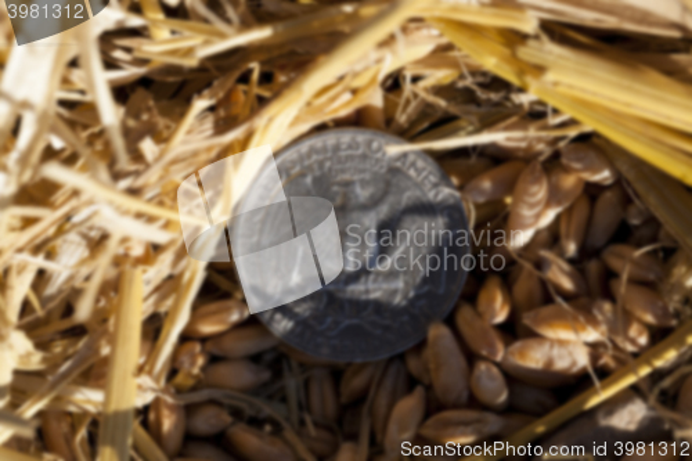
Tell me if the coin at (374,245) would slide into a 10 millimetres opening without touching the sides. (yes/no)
No
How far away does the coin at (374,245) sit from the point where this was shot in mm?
Approximately 102 millimetres
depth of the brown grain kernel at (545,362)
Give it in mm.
Approximately 99 millimetres
